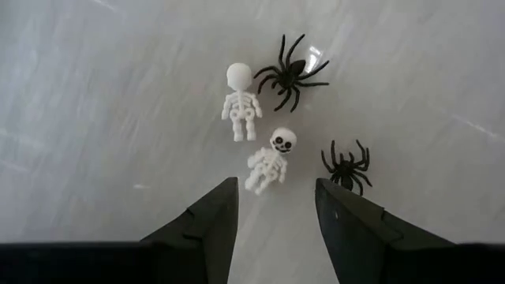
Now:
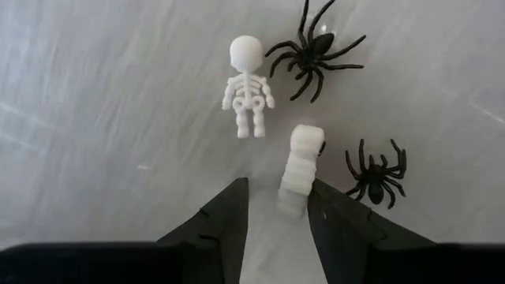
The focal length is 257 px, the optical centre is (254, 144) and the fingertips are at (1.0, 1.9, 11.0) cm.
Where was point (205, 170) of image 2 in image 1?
[207, 169]
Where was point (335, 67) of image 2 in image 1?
[308, 84]
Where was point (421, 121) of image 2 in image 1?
[378, 125]
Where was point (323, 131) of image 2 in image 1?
[295, 134]
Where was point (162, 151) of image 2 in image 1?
[172, 154]
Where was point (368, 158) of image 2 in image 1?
[339, 155]
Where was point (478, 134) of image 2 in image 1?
[423, 134]
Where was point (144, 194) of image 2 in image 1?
[156, 191]
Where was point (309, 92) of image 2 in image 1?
[289, 104]
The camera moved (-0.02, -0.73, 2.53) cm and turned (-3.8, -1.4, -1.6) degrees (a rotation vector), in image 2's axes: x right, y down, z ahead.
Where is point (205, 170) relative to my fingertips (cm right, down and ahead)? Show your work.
Match in image 1: (207, 169)
Lens distortion: small
Without the rotation = (207, 169) rotated by (3.8, 1.4, 1.6) degrees = (213, 151)
Parallax in y = 151 - 170 = -19 px
Pixels from centre = 151 - 144 = 7 px
Depth = (focal length * move down - pixels from centre * move ahead) / parallax = (257 * (-0.73) - 7 * 2.53) / (-19) = (-187.61 - 17.71) / (-19) = -205.32 / (-19) = 10.8 cm
Right of the camera = (x - centre x) * depth / focal length = (205 - 254) * 10.8 / 257 = -2.1 cm
Down from the camera = (y - centre y) * depth / focal length = (170 - 144) * 10.8 / 257 = 1.1 cm
Offset = (right, down, depth) - fingertips = (-2.1, 1.1, 10.8) - (1.0, 1.9, 11.0) = (-3.1, -0.8, -0.2) cm
If I closed now, would that point be between the fingertips? maybe
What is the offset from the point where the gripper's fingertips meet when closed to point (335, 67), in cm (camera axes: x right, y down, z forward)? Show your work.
Match in image 1: (308, 84)
Lens distortion: small
Without the rotation = (308, 84) rotated by (3.8, 1.4, 1.6) degrees = (318, 67)
Parallax in x = 318 - 335 = -17 px
Pixels from centre = 318 - 254 = 64 px
Depth = (focal length * move right - pixels from centre * move ahead) / parallax = (257 * (-0.02) - 64 * 2.53) / (-17) = (-5.14 - 161.92) / (-17) = -167.06 / (-17) = 9.8 cm
Right of the camera = (x - centre x) * depth / focal length = (335 - 254) * 9.8 / 257 = 3.1 cm
Down from the camera = (y - centre y) * depth / focal length = (67 - 144) * 9.8 / 257 = -2.9 cm
Offset = (right, down, depth) - fingertips = (3.1, -2.9, 9.8) - (1.0, 1.9, 11.0) = (2.1, -4.8, -1.2) cm
If I closed now, would that point be between the fingertips? no
